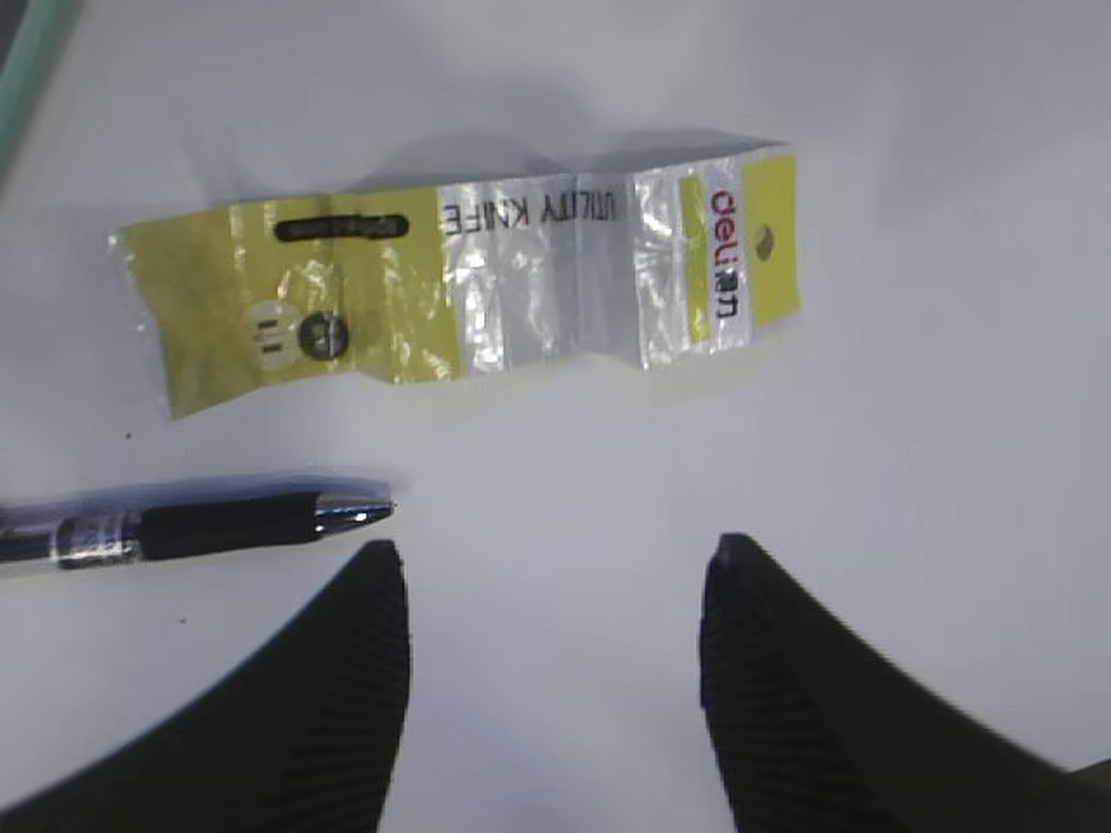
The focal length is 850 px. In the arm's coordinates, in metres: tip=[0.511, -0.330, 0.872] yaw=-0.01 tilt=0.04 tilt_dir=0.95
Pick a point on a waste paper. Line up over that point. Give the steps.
Waste paper: pixel (467, 276)
Going straight down, the gripper lands at: (535, 367)
Gap right in the image ≈ -0.013 m
Gap up in the image ≈ 0.025 m
Image right, in the arm's axes = (cos(yaw), sin(yaw)) = (cos(-0.01), sin(-0.01)) = (1.000, -0.010)
Image up, in the arm's axes = (-sin(yaw), cos(yaw)) = (0.010, 1.000)
Move = gap right × image right + gap up × image up = -0.013 × (1.000, -0.010) + 0.025 × (0.010, 1.000) = (-0.013, 0.025) m
Goal = tip + move = (0.511, -0.330) + (-0.013, 0.025) = (0.498, -0.305) m
Length of the move = √((-0.013)² + 0.025²) = 0.028 m
Already lined up (within 0.02 m)? 0.028 ≥ 0.02, so no
